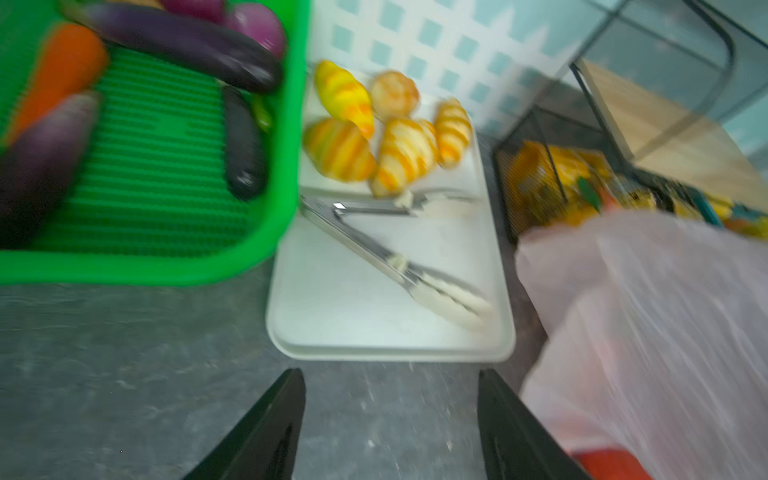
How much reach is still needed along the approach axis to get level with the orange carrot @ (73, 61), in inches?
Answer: 9.2 in.
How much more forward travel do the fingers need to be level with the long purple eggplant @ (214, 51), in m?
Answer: About 0.266 m along the axis.
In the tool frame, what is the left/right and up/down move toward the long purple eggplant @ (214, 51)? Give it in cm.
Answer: Move the gripper 17.6 cm to the left and 12.0 cm up.
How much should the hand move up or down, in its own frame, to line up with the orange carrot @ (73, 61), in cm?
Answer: The TCP, moving up or down in the gripper frame to center on the orange carrot @ (73, 61), needs to go 10.8 cm up.
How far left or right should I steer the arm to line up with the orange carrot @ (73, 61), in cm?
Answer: Just about 29.3 cm to the left.
